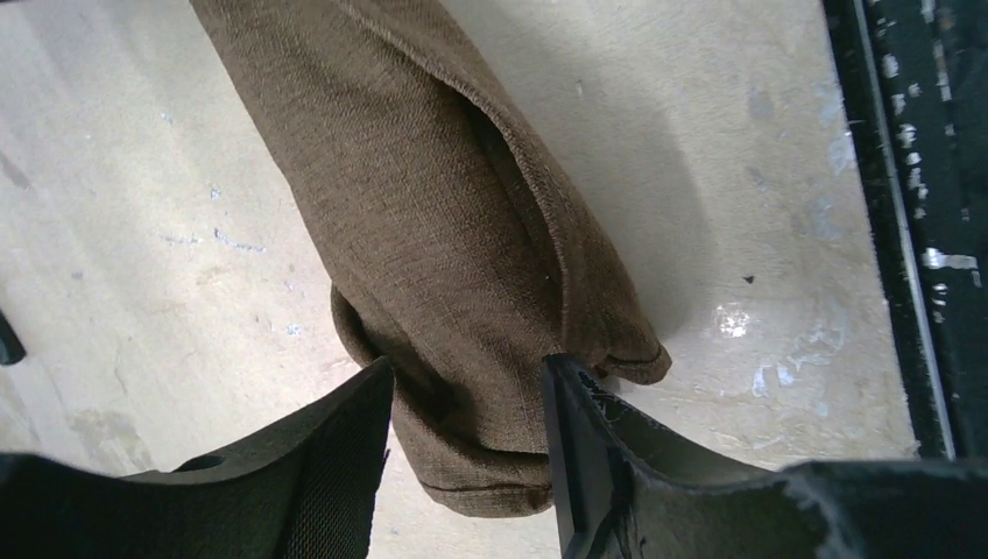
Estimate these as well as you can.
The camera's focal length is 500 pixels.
Prompt: Say the depth of the brown napkin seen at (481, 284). No need to be exact.
Response: Approximately 15 cm

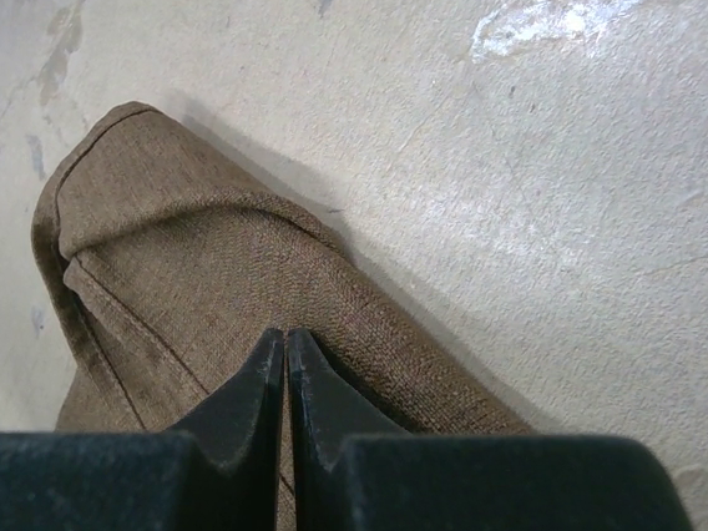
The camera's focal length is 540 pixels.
Prompt: Say the depth of the cloth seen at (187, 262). No need to be exact.
Response: Approximately 18 cm

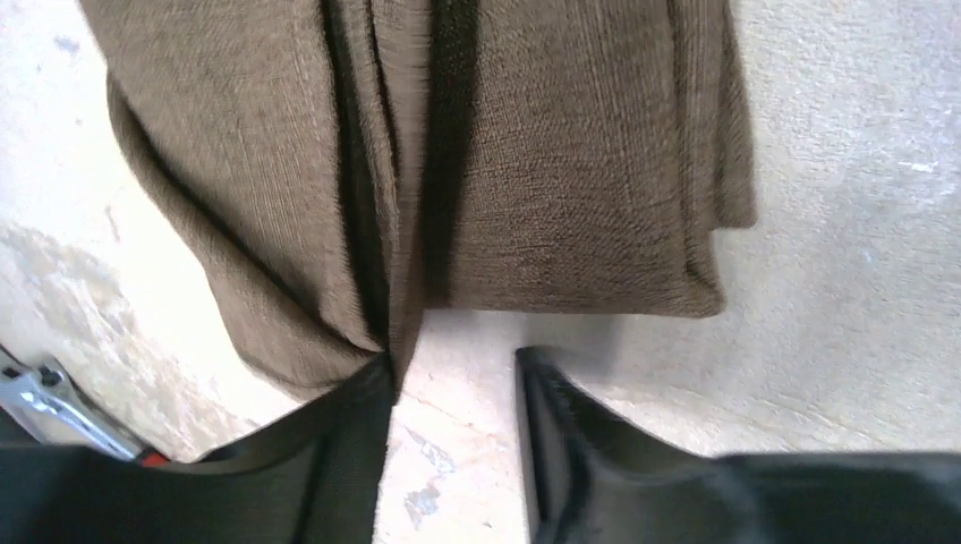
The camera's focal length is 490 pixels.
Prompt: Say the depth of the cloth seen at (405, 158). No need to be exact.
Response: Approximately 11 cm

